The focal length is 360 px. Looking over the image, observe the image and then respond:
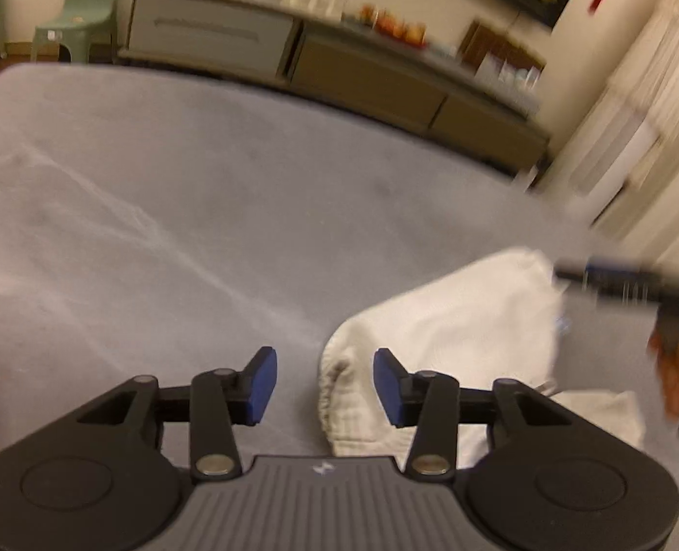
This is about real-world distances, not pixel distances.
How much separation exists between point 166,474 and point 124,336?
154 millimetres

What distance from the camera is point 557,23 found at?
1.20 m

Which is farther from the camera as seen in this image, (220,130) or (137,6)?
(137,6)

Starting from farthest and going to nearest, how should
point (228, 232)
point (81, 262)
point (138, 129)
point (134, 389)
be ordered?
point (138, 129), point (228, 232), point (81, 262), point (134, 389)

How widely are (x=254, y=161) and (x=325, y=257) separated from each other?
0.13m

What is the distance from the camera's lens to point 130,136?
0.29 meters

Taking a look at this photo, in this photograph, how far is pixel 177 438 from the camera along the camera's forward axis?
151 millimetres

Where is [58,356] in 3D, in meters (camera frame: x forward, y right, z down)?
(0.152, -0.152, 0.044)

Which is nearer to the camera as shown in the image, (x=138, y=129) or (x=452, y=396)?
(x=452, y=396)

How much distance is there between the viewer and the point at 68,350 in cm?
15.7

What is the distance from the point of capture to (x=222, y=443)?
0.211ft

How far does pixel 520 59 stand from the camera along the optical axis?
4.399 ft

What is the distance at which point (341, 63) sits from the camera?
109.9 cm

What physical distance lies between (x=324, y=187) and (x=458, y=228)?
0.16 m

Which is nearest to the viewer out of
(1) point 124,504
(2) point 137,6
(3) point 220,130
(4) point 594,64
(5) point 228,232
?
(1) point 124,504

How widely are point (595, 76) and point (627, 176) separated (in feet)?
1.85

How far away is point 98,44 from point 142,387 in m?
1.67

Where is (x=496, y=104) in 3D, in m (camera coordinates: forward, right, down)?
(1.244, 0.630, -0.679)

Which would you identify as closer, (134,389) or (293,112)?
(134,389)

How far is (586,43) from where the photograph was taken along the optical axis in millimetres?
1239

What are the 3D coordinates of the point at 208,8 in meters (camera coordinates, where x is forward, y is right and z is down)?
(0.926, -0.427, -0.897)

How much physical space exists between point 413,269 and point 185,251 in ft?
0.61

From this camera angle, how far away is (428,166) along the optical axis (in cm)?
47.8
